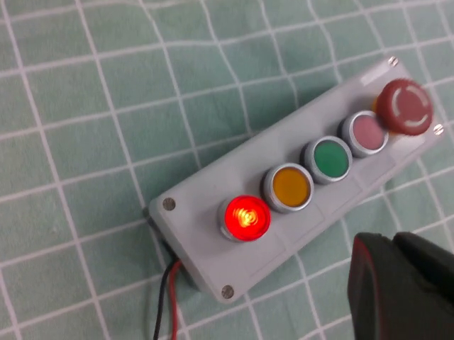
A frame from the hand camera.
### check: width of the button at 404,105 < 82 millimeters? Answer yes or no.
Yes.

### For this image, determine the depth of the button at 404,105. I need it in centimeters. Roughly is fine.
27

